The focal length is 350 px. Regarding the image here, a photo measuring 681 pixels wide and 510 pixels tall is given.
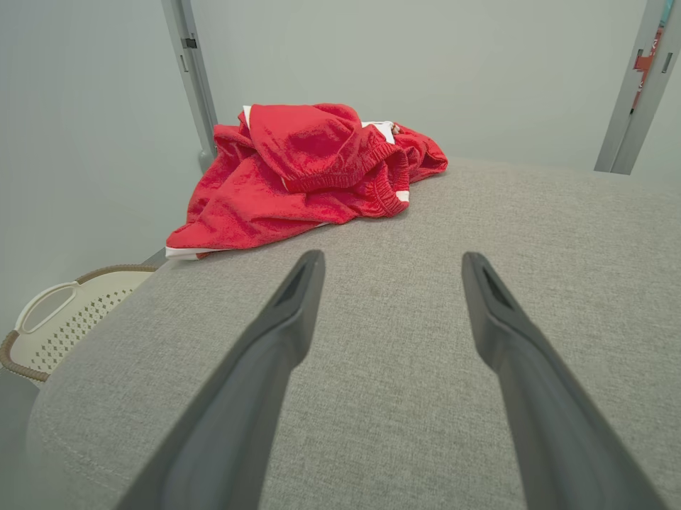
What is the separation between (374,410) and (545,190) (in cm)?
31.6

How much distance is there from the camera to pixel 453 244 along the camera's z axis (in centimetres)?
29.7

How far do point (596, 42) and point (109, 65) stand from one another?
90.2 cm

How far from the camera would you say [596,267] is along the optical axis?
0.835ft

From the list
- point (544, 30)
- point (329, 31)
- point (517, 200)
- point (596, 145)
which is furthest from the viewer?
point (329, 31)

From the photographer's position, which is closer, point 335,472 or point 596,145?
point 335,472

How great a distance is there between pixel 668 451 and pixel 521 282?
0.129 metres

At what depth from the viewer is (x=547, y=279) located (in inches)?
9.87

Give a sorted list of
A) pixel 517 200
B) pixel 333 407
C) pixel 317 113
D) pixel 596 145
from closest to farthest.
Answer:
1. pixel 333 407
2. pixel 317 113
3. pixel 517 200
4. pixel 596 145

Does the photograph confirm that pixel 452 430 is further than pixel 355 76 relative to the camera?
No

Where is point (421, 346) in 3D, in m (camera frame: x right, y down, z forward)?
(0.053, 0.060, 0.223)

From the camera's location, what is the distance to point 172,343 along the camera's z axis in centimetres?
25.3

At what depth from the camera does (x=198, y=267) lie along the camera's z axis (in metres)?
0.322

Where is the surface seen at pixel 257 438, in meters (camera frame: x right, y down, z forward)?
(-0.015, 0.034, 0.068)

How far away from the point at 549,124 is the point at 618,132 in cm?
13.5

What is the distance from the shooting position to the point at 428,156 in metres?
0.425

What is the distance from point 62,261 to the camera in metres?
0.650

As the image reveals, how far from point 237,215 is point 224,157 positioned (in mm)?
83

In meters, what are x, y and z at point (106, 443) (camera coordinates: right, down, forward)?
(-0.134, 0.109, 0.212)

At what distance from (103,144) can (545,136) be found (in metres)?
0.877

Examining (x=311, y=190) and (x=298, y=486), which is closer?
(x=298, y=486)

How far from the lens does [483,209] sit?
0.340 metres

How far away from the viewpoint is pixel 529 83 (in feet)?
2.109
